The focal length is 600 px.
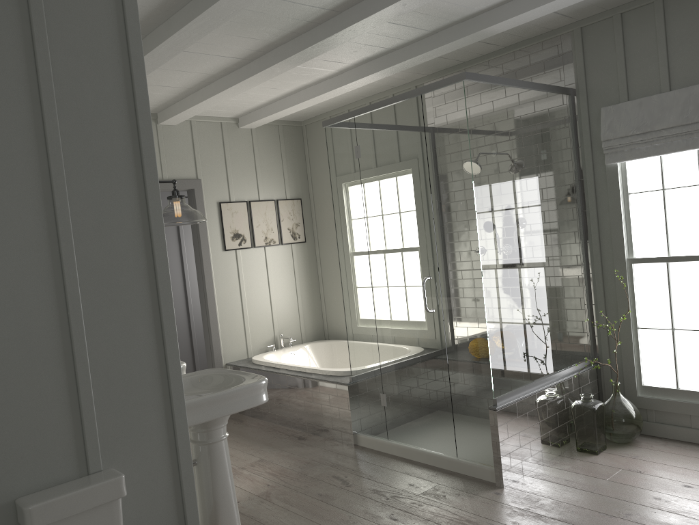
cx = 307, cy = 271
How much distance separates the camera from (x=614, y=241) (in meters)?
4.01

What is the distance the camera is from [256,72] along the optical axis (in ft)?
13.5

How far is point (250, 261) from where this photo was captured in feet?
19.3

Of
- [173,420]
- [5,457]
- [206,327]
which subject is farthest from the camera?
[206,327]

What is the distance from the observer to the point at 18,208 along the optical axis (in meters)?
1.99

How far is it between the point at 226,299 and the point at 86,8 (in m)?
3.75

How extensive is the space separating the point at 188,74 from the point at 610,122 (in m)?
2.87

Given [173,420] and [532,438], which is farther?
[532,438]

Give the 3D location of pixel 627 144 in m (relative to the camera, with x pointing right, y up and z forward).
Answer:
(2.04, 0.81, 3.84)

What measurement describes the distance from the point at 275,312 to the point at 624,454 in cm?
334

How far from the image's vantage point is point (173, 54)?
3.54 m

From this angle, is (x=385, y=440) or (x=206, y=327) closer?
(x=385, y=440)

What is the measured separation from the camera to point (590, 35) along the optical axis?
399 cm

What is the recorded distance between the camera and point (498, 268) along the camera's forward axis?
3545mm

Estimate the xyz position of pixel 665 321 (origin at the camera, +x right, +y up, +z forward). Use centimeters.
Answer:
(228, -32, 385)

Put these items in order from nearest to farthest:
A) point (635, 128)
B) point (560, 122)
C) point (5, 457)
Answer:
point (5, 457) → point (635, 128) → point (560, 122)

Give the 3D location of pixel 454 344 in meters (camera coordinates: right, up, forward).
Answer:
(0.89, -0.44, 3.65)

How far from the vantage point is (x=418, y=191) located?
373 cm

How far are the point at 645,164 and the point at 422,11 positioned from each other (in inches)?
68.4

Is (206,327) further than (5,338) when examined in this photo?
Yes

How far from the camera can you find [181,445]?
2323mm

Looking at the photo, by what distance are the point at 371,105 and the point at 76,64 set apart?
2.23 m

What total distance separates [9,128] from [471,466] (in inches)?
120
